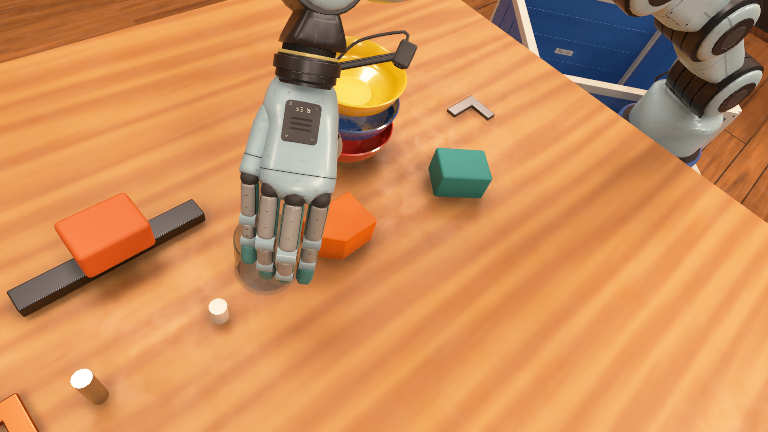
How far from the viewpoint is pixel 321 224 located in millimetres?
479

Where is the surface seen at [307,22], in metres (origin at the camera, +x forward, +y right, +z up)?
(0.429, -0.068, 0.173)

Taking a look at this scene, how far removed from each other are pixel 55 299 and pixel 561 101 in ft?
2.912

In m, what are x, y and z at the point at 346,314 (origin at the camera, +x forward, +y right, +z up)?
(0.601, -0.047, -0.123)

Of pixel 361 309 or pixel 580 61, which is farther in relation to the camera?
pixel 580 61

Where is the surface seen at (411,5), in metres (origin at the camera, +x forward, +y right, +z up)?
(1.042, 0.060, 0.456)

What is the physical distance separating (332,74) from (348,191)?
275mm

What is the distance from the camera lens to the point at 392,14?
1.008 meters

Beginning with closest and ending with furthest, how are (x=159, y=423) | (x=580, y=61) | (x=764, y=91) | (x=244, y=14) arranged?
(x=159, y=423)
(x=244, y=14)
(x=580, y=61)
(x=764, y=91)

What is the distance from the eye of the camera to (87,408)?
19.16 inches

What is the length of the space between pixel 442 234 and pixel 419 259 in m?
0.059

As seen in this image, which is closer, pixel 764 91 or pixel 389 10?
pixel 389 10

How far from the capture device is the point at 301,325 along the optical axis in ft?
1.907

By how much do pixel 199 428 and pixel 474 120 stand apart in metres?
0.643

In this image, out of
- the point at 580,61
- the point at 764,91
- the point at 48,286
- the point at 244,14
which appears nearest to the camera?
the point at 48,286

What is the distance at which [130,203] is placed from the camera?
21.63 inches

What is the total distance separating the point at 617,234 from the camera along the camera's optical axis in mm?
772

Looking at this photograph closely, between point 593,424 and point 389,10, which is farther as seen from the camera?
point 389,10

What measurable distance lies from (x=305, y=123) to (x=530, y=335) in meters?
0.406

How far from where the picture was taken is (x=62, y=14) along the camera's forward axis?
1.911 meters

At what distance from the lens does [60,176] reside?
63.2 centimetres

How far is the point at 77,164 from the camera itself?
648mm

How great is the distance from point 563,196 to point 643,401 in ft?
1.076
